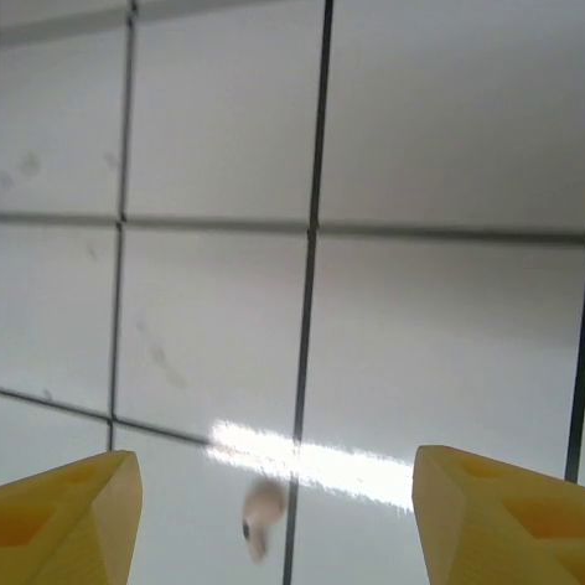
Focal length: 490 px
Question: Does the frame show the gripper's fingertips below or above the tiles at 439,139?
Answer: below

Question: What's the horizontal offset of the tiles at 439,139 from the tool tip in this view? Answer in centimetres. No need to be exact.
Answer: right by 6 centimetres

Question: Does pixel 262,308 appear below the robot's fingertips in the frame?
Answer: no

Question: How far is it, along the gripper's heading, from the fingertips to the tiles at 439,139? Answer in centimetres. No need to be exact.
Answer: 12 centimetres

